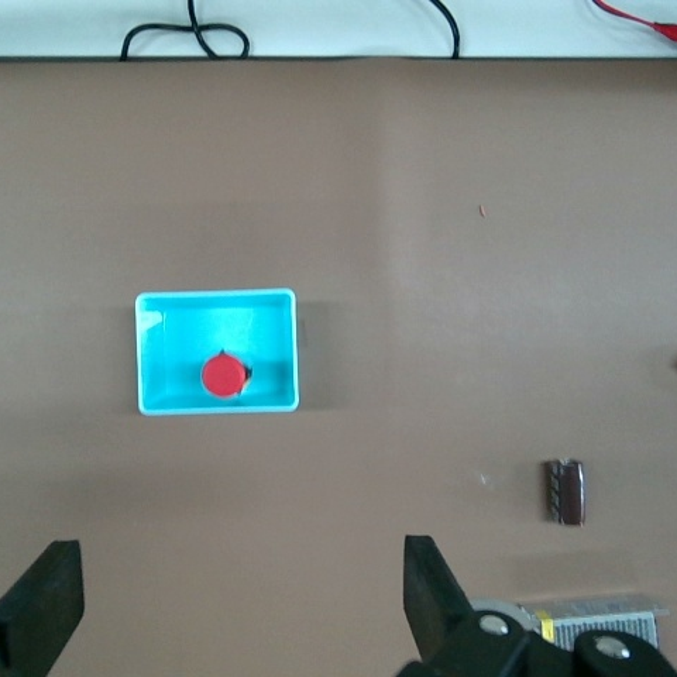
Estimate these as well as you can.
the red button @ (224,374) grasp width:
4 centimeters
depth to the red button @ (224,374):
48 centimeters
